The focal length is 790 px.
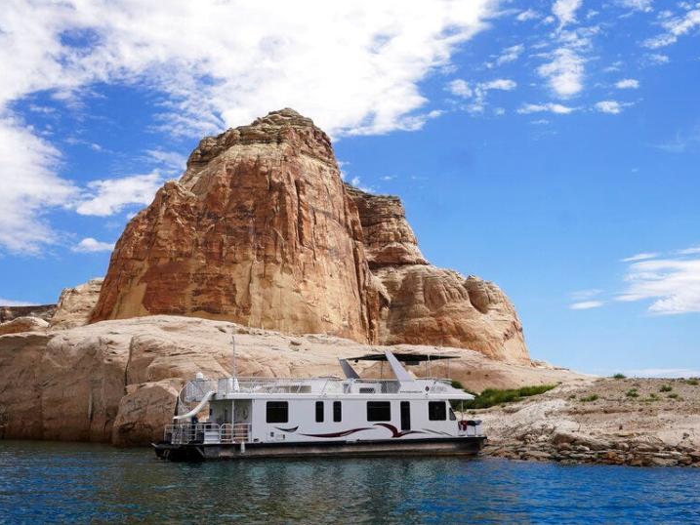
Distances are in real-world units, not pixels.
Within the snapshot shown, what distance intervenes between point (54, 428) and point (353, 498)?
80.4ft

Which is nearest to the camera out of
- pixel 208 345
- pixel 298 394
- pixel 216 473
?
pixel 216 473

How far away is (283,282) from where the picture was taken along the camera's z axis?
75.5 meters

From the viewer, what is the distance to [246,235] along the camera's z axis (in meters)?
76.2

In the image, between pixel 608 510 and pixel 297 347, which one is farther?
pixel 297 347

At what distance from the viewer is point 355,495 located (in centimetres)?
2394

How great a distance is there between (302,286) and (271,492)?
53175 mm

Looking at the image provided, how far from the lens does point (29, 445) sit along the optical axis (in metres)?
38.6

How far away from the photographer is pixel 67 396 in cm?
4157

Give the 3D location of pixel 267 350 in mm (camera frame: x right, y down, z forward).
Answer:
(-4560, 4848, 43423)

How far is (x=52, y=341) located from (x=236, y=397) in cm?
1657

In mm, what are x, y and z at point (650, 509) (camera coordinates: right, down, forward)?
(8229, 6788, 22224)

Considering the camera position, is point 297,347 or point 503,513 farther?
point 297,347

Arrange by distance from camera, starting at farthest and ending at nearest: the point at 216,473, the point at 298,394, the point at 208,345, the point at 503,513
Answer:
the point at 208,345 → the point at 298,394 → the point at 216,473 → the point at 503,513

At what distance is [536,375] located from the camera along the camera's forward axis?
189 ft

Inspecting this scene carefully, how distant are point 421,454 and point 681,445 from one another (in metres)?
10.3

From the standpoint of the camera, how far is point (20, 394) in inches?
1693

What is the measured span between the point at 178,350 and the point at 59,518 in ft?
66.6

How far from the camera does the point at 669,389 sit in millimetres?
41405

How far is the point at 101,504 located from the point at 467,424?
18.6 meters

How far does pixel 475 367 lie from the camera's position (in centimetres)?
5546

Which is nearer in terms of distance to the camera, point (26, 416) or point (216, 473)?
point (216, 473)

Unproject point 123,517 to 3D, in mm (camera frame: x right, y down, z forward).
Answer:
(-5739, 6470, 19884)
